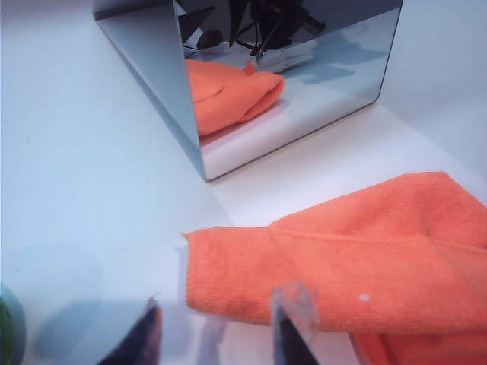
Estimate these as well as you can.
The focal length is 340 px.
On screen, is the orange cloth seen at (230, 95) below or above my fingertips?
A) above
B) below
A)
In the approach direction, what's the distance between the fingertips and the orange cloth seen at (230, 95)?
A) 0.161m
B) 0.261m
A)
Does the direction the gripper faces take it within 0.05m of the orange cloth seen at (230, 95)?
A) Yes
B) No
A)
